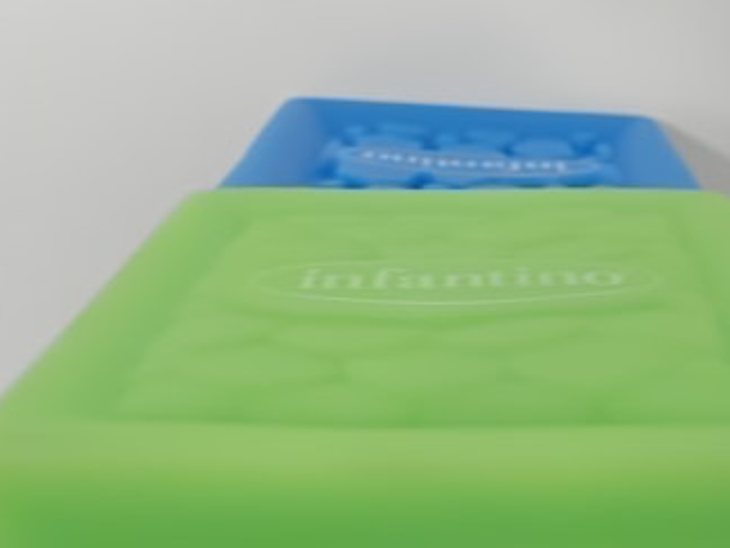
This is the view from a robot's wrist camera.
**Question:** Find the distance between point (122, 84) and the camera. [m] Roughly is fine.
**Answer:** 0.16

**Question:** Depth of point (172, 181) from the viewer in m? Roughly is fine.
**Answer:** 0.17

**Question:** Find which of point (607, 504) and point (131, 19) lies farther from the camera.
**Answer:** point (131, 19)

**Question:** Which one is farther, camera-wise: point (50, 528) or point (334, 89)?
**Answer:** point (334, 89)

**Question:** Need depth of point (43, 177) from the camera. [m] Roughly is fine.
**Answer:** 0.17

